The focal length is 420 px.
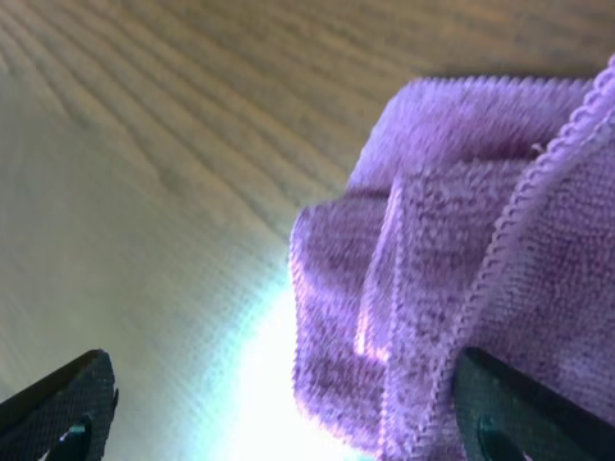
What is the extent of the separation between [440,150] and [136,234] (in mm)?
154

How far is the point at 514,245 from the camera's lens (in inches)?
4.10

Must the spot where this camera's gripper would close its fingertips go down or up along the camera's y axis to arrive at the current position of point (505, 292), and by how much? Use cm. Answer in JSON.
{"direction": "up", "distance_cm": 1.9}

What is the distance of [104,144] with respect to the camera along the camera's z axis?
0.218 metres

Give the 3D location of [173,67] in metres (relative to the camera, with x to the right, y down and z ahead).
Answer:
(-0.064, -0.078, 0.194)

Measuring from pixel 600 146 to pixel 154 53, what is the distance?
0.187 m

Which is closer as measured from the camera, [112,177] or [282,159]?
[282,159]

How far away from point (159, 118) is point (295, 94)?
7.5 centimetres

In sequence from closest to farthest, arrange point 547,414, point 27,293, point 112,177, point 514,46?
point 547,414
point 514,46
point 112,177
point 27,293

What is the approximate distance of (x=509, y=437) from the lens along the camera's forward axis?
0.077 m

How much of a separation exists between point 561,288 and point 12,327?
31.4 centimetres

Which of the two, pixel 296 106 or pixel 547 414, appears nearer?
pixel 547 414

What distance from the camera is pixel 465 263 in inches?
4.08

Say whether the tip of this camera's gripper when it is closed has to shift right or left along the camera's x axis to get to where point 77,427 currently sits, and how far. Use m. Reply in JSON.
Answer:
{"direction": "left", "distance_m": 0.038}

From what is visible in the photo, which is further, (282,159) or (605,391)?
(282,159)

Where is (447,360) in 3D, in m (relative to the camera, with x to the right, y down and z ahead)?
(0.033, 0.031, 0.102)

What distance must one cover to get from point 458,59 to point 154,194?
14.6 cm

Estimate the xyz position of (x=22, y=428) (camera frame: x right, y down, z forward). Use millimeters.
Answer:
(-44, 30, 60)

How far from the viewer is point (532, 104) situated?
0.118 m

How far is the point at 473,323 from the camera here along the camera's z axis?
0.340 ft

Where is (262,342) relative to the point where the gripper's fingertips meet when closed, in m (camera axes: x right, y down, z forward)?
(-0.013, 0.013, 0.082)

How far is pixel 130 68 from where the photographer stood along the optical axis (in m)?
0.207

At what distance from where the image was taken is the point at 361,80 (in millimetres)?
153

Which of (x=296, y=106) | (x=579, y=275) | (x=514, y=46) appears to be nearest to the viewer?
(x=579, y=275)

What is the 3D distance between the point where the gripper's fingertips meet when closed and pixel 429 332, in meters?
0.039

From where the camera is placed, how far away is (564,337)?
0.358ft

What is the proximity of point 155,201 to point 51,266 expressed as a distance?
0.098m
